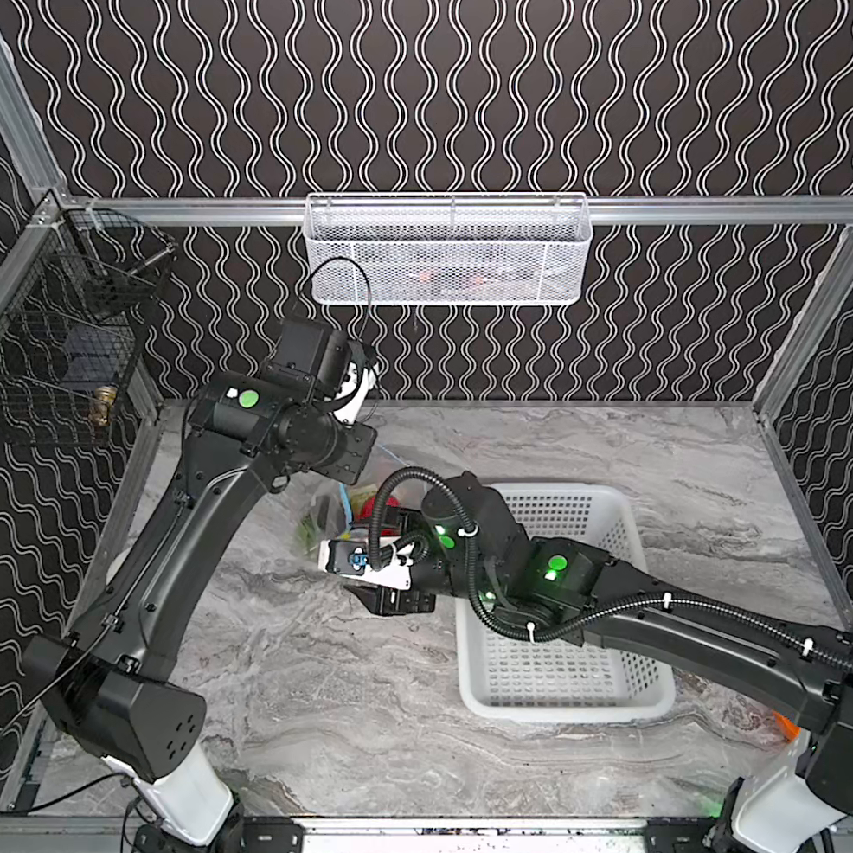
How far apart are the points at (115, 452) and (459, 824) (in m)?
0.846
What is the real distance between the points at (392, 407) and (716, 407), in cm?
62.0
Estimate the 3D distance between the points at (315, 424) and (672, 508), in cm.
73.1
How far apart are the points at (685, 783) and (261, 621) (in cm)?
61.4
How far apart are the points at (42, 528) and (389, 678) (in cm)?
54.0
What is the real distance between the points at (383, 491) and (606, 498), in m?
0.549
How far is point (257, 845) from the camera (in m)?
0.763
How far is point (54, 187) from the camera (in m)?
0.908
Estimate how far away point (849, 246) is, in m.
0.986
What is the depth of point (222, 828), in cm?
65.2
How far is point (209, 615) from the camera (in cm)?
96.0
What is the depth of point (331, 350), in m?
0.586
